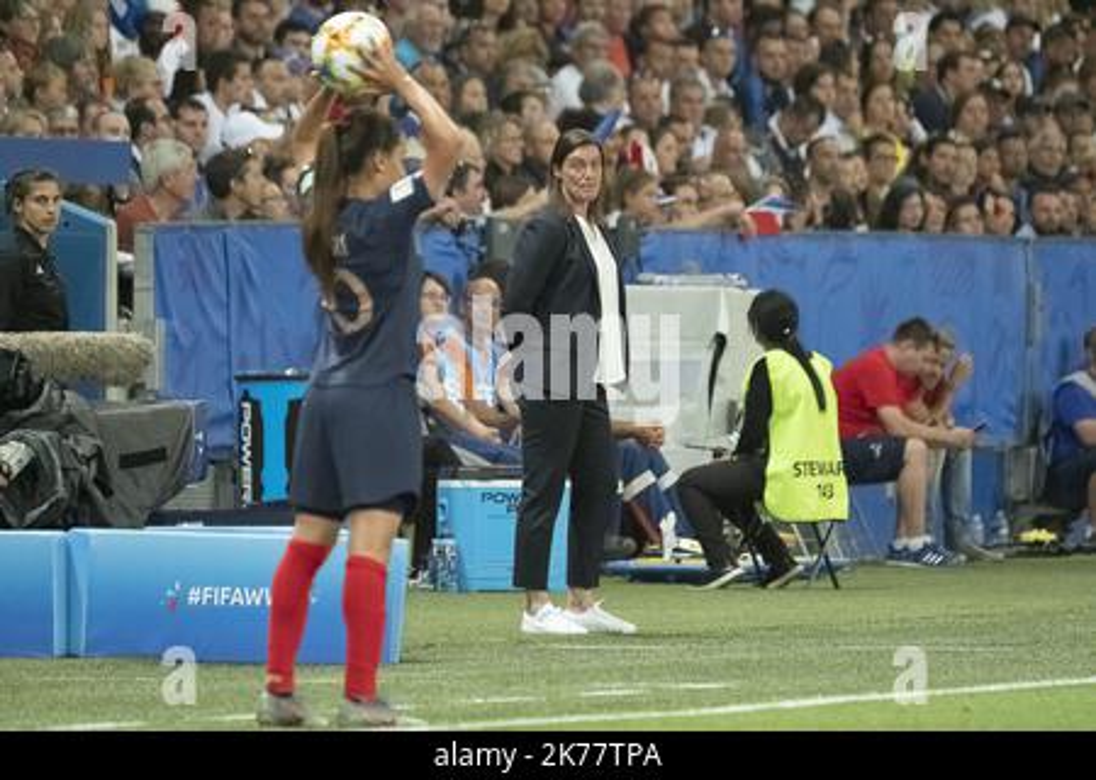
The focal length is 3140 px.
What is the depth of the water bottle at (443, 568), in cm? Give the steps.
Endpoints: (442, 538), (445, 591)
Actual size: about 29.7 cm
Size in pixels = sqrt((445 - 442)^2 + (591 - 538)^2) = 53 px
Distance = focal length * actual size / size in pixels = 3140 * 29.7 / 53 = 1759.6 cm
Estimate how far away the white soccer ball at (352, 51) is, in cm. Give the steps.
Endpoints: (351, 10), (351, 94)
Actual size: about 26.8 cm
Size in pixels = 94 - 10 = 84 px
Distance = focal length * actual size / size in pixels = 3140 * 26.8 / 84 = 1001.8 cm
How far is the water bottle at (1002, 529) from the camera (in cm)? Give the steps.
Endpoints: (1001, 509), (1001, 545)
Actual size: about 24.8 cm
Size in pixels = 545 - 509 = 36 px
Distance = focal length * actual size / size in pixels = 3140 * 24.8 / 36 = 2163.1 cm
